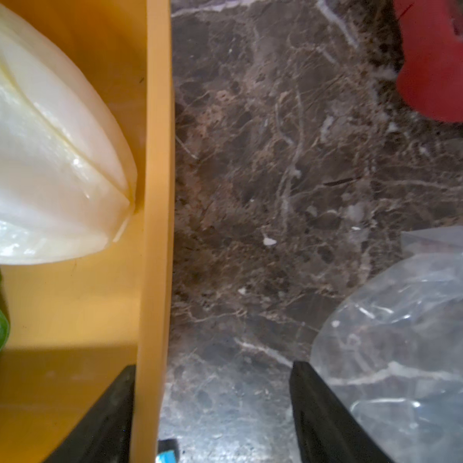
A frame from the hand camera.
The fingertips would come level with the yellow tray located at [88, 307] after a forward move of 0.05 metres.
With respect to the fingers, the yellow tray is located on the left.
